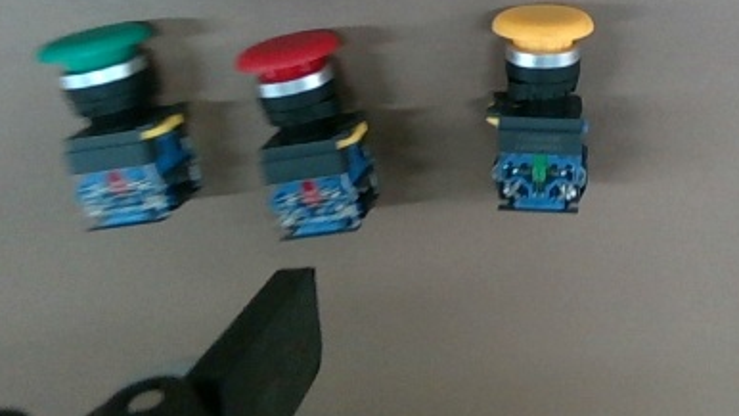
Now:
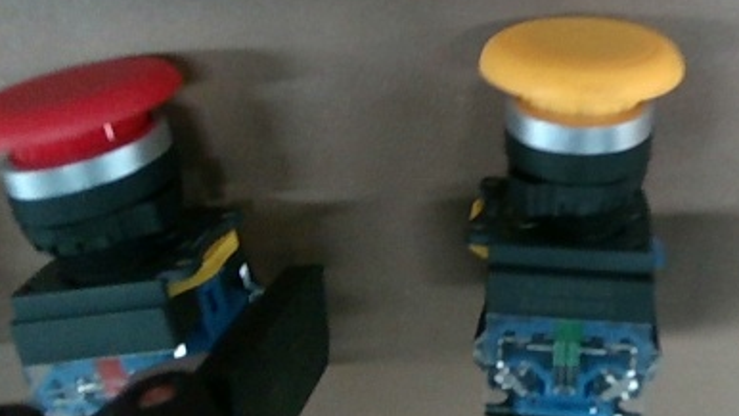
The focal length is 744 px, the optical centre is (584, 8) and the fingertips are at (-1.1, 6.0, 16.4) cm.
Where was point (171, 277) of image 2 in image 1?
[338, 138]
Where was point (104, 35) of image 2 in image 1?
[291, 19]
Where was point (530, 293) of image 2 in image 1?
[519, 141]
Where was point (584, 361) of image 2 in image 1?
[548, 178]
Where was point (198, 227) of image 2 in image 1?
[346, 119]
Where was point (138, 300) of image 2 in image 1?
[324, 149]
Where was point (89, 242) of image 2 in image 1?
[299, 119]
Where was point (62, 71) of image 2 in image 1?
[280, 36]
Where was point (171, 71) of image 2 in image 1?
[332, 38]
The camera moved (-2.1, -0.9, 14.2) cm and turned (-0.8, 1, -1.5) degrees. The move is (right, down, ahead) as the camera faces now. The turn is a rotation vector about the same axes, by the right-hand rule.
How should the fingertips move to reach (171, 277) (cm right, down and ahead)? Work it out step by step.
In image 1: (338, 138)
Lens distortion: small
Without the rotation = (338, 138) rotated by (0.8, -1, 1.5) degrees = (321, 121)
Disparity in y = 121 - 277 = -156 px
Pixels from centre = 121 - 8 = 113 px
Depth = (focal length * move down - pixels from centre * move ahead) / disparity = (744 * (-0.9) - 113 * 14.2) / (-156) = (-669.6 - 1604.6) / (-156) = -2274.2 / (-156) = 14.6 cm
Right of the camera = (x - centre x) * depth / focal length = (171 - 584) * 14.6 / 744 = -8.1 cm
Down from the camera = (y - centre y) * depth / focal length = (277 - 8) * 14.6 / 744 = 5.3 cm
From the fingertips = (right, down, depth) - fingertips = (-8.1, 5.3, 14.6) - (-1.1, 6.0, 16.4) = (-7.0, -0.7, -1.8) cm
Between the fingers? no
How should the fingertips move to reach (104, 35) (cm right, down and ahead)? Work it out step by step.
In image 1: (291, 19)
Lens distortion: small
Without the rotation = (291, 19) rotated by (0.8, -1, 1.5) degrees = (276, 1)
Disparity in x = 276 - 104 = 172 px
Pixels from centre = 276 - 584 = -308 px
Depth = (focal length * move right - pixels from centre * move ahead) / disparity = (744 * (-2.1) - (-308) * 14.2) / 172 = (-1562.4 - (-4373.6)) / 172 = 2811.2 / 172 = 16.3 cm
Right of the camera ~ -10.7 cm
Down from the camera ~ 0.6 cm
From the fingertips = (right, down, depth) - fingertips = (-10.7, 0.6, 16.3) - (-1.1, 6.0, 16.4) = (-9.6, -5.4, -0.1) cm
Between the fingers? no
